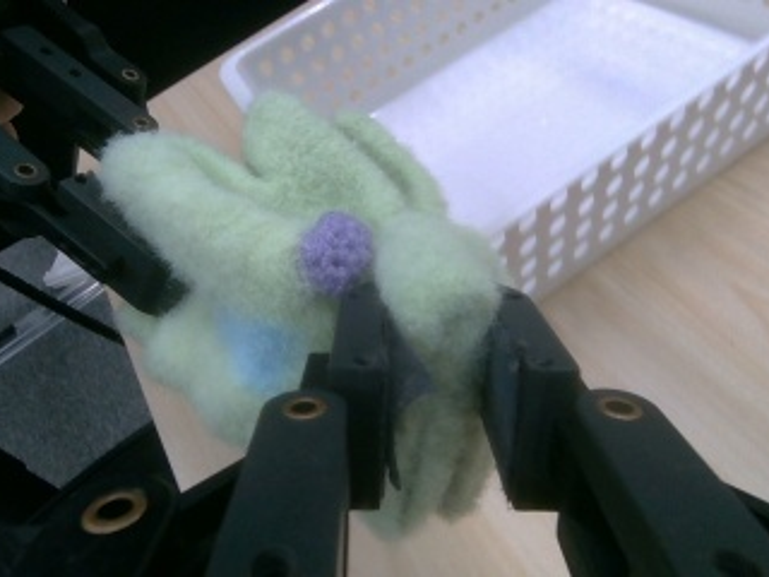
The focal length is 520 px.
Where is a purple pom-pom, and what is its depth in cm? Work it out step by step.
Position in the image: (337, 239)
Opposite edges: (311, 231), (360, 274)
Size in the image = sqrt((360 - 311)^2 + (274 - 231)^2) = 65 px
Real size: about 1.2 cm
Depth = focal length * real size / size in the image = 520 * 1.2 / 65 = 9.6 cm
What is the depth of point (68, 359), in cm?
122.8
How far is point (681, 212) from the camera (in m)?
0.259
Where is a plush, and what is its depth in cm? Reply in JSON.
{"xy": [299, 234], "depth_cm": 9.4}
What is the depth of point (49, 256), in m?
1.423
